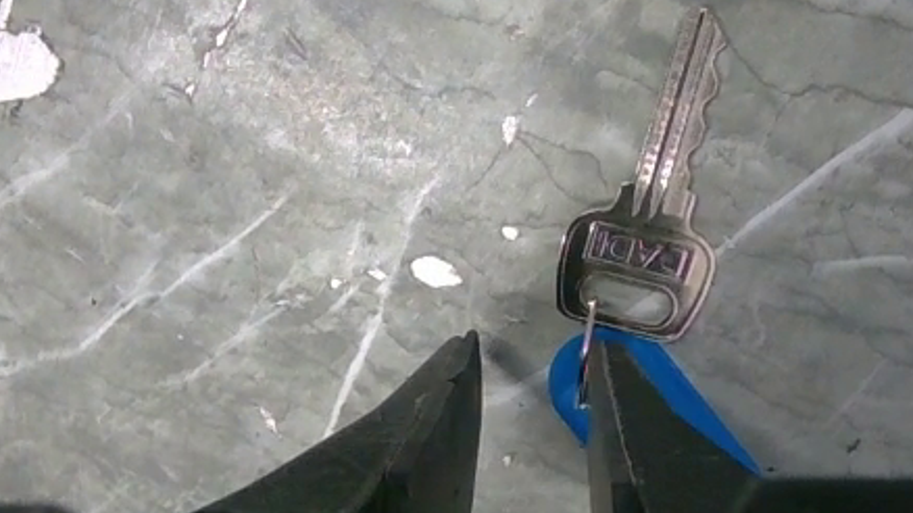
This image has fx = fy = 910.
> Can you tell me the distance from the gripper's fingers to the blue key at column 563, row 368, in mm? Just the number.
9
